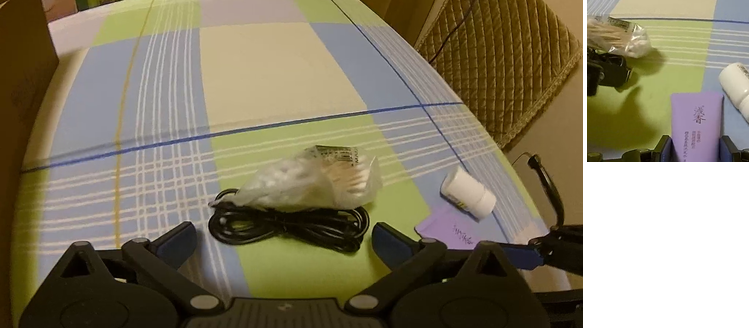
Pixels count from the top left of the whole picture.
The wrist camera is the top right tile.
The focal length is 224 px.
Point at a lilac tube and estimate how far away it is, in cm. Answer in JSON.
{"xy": [697, 144], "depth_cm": 13.3}
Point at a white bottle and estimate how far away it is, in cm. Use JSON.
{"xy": [746, 96], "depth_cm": 16.9}
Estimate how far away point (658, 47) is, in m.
0.240
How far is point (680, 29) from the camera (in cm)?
25.6
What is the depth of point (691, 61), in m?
0.225
